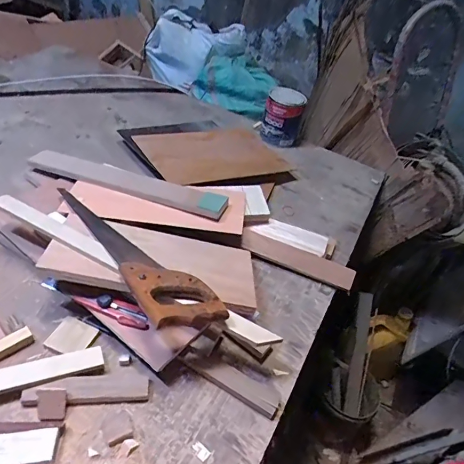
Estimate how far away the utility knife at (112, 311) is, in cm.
61.6
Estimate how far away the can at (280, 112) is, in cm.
109.7
